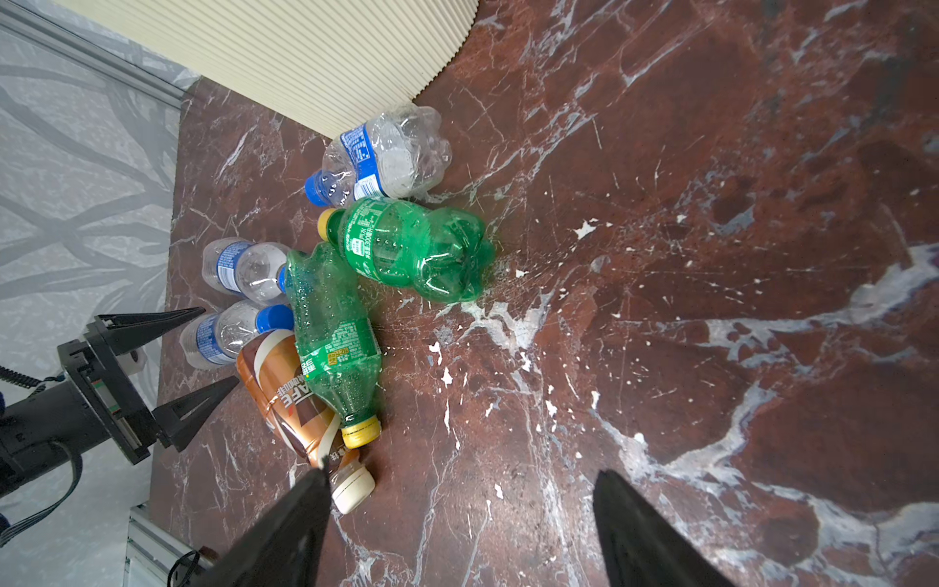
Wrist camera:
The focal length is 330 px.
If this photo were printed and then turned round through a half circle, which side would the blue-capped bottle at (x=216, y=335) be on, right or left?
Right
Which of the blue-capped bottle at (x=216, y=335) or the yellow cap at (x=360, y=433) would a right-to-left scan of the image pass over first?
The yellow cap
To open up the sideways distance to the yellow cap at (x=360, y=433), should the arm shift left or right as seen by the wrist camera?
Right
